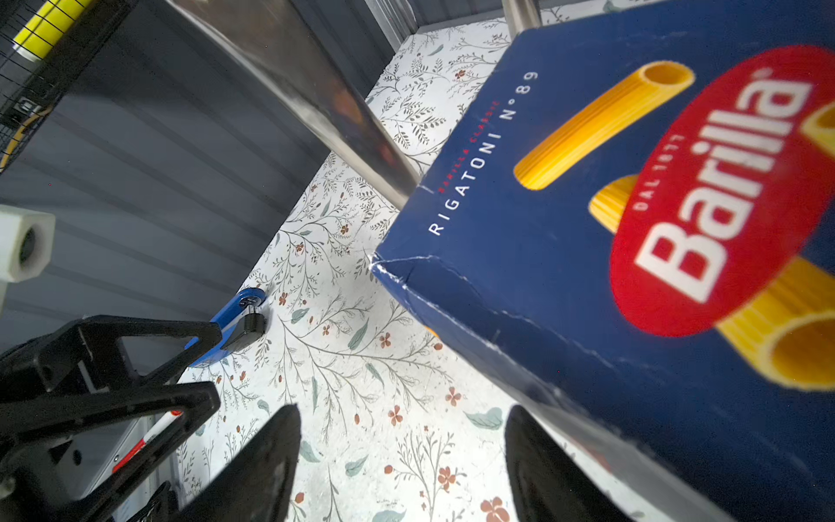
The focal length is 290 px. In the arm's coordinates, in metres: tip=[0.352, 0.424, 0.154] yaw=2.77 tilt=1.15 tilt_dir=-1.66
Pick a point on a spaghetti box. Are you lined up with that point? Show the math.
Spaghetti box: pixel (607, 245)
Spot straight below the gripper: (404, 422)
Gap right in the image: about 0.072 m
Gap up in the image: about 0.039 m
Image right, in the arm's axes = (cos(yaw), sin(yaw)) = (cos(2.77), sin(2.77)) = (-0.932, 0.363)
Image up, in the arm's axes = (-sin(yaw), cos(yaw)) = (-0.363, -0.932)
Move = gap right * image right + gap up * image up = 0.072 * (-0.932, 0.363) + 0.039 * (-0.363, -0.932) = (-0.081, -0.010) m
Target = tip + move = (0.352, 0.424) + (-0.081, -0.010) = (0.271, 0.414) m
Length of the move = sqrt((-0.081)^2 + (-0.010)^2) = 0.082 m
Lined up (within 0.02 m)? 0.082 >= 0.02, so no
